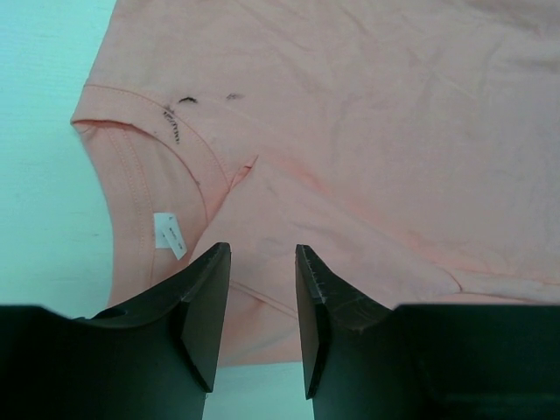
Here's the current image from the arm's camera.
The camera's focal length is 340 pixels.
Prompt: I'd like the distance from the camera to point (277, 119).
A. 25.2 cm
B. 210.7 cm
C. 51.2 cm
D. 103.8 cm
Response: A.

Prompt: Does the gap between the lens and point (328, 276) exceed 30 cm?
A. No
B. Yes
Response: A.

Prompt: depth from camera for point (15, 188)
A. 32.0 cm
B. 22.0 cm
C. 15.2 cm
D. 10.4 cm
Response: B.

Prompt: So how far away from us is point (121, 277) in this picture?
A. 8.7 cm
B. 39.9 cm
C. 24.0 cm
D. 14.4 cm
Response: C.

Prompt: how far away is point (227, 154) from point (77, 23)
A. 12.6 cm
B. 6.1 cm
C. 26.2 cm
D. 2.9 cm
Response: A.

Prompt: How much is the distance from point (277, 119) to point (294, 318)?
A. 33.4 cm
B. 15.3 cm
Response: B.

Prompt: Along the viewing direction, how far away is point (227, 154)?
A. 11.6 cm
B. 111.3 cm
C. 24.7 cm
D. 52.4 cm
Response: C.

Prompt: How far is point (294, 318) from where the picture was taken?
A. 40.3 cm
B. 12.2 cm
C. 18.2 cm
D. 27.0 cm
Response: D.

